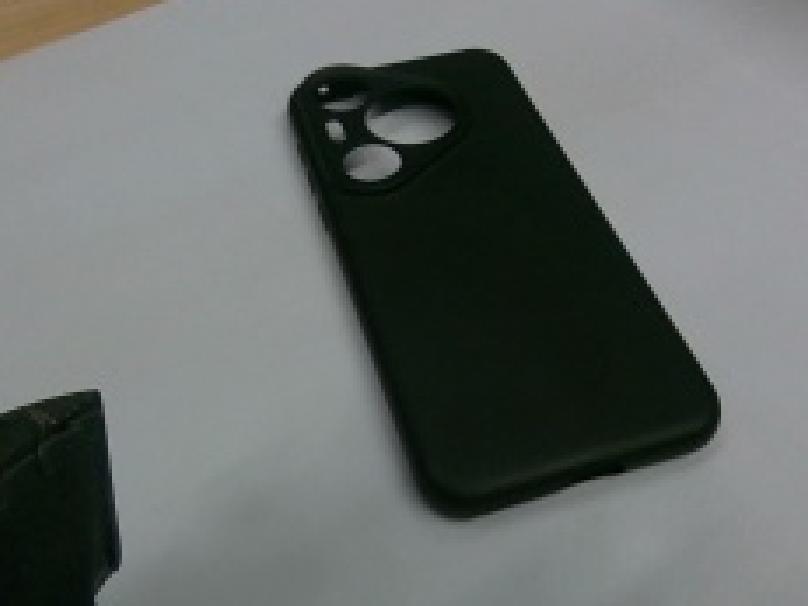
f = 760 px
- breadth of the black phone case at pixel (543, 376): 7.5 cm
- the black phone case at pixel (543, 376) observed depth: 18.8 cm
